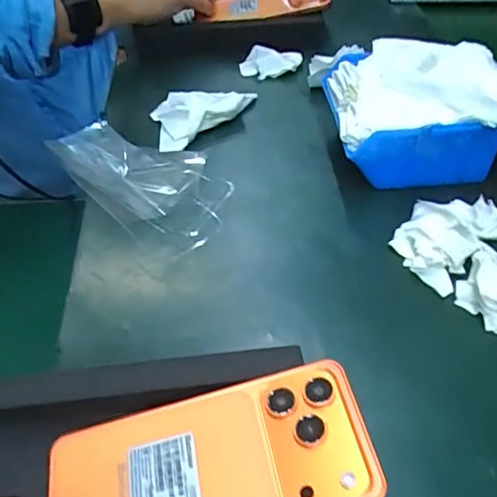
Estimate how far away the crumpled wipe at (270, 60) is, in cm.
57.0
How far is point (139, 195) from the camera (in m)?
0.443
